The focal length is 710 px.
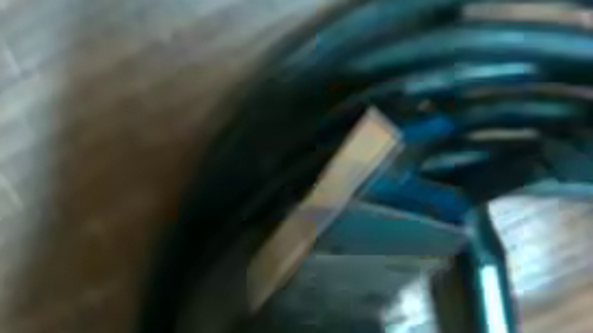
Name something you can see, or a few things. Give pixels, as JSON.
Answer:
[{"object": "coiled cables", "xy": [498, 42]}]

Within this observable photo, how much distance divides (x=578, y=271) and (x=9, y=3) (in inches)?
3.48

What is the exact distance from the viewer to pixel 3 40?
91 mm

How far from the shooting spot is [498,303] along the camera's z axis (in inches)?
4.13

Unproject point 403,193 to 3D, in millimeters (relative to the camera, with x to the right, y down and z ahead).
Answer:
(13, 3, 90)

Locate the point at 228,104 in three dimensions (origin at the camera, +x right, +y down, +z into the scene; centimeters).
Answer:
(-1.0, -0.8, 9.7)

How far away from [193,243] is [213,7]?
3.2cm

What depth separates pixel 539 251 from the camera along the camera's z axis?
107mm

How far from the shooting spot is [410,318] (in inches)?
4.19

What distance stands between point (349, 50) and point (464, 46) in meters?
0.014

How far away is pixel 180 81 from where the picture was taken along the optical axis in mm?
95

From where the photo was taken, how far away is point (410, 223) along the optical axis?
0.282 ft

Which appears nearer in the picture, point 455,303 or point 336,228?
point 336,228

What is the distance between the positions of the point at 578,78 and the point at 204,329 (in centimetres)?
5.7

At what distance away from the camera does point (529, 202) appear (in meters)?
0.105

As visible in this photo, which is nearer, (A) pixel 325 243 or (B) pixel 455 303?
(A) pixel 325 243

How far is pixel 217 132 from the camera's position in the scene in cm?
9.7
